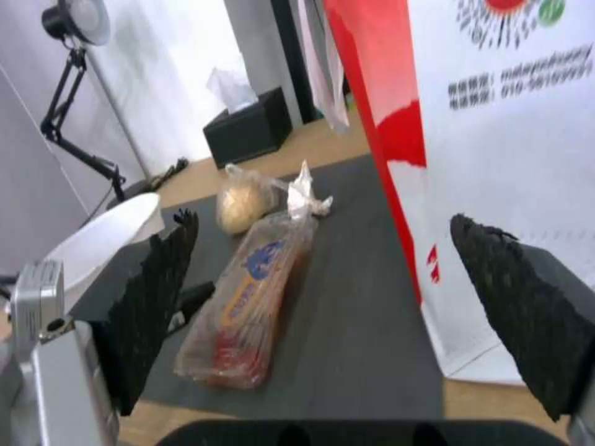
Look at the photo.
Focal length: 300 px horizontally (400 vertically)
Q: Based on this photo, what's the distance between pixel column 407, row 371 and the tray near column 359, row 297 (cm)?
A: Approximately 8.4 cm.
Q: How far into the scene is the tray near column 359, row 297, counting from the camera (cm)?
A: Approximately 32.2 cm.
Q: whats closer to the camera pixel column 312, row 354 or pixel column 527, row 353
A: Pixel column 527, row 353.
